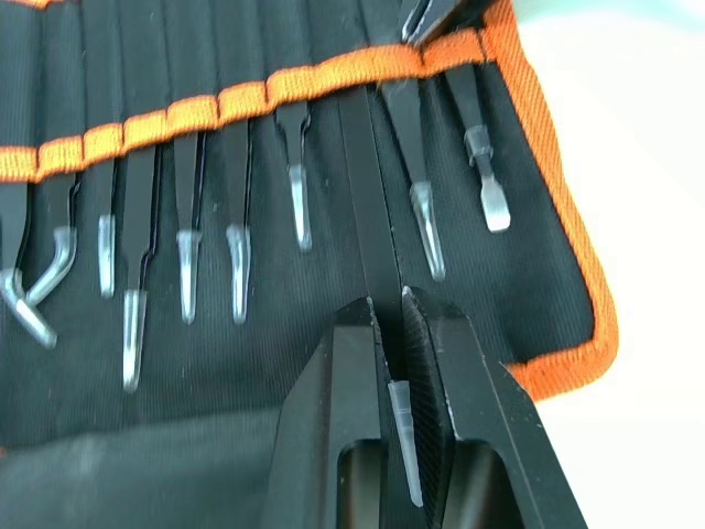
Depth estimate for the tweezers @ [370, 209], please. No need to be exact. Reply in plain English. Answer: The camera is separated from the tweezers @ [370, 209] by 4 in.
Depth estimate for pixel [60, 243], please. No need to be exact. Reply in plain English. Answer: The camera is separated from pixel [60, 243] by 5 in.
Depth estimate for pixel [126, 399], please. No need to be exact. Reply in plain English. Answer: The camera is separated from pixel [126, 399] by 5 in.
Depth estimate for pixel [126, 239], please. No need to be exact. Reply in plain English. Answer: The camera is separated from pixel [126, 239] by 5 in.
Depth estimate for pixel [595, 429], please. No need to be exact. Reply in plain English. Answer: The camera is separated from pixel [595, 429] by 4 in.
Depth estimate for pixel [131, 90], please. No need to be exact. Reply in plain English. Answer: The camera is separated from pixel [131, 90] by 5 in.
